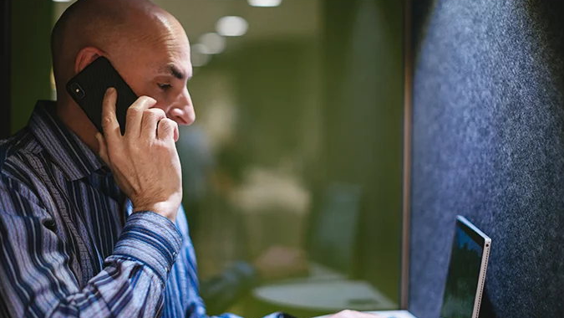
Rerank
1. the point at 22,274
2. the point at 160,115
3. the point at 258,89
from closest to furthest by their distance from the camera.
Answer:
the point at 22,274, the point at 160,115, the point at 258,89

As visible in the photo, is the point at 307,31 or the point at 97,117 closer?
the point at 97,117

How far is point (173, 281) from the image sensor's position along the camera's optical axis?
44.0 inches

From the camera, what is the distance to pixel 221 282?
4.08 feet

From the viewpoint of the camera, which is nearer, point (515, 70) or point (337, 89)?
point (515, 70)

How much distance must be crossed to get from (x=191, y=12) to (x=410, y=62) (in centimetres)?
51

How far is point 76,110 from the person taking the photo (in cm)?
101

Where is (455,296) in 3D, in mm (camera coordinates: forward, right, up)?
(1083, 342, -271)

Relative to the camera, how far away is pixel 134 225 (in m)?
0.86

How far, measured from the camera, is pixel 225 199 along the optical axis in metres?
1.23

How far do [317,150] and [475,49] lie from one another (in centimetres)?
39

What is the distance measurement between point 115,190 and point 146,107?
0.58 feet

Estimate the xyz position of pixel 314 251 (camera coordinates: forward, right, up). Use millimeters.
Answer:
(1248, 74, -211)

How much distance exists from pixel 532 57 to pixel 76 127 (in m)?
0.83

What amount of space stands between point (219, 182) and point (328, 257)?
12.0 inches

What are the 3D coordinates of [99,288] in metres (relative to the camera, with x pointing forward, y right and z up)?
(0.81, -0.28, -0.19)

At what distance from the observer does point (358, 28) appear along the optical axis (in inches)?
49.1

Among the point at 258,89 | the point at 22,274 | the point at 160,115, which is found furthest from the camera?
the point at 258,89

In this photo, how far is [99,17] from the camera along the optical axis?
100 centimetres

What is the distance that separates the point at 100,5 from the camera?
39.7 inches

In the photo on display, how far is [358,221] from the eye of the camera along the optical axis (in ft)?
4.16

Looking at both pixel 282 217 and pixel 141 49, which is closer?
pixel 141 49

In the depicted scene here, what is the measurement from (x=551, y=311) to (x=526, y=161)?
261 millimetres
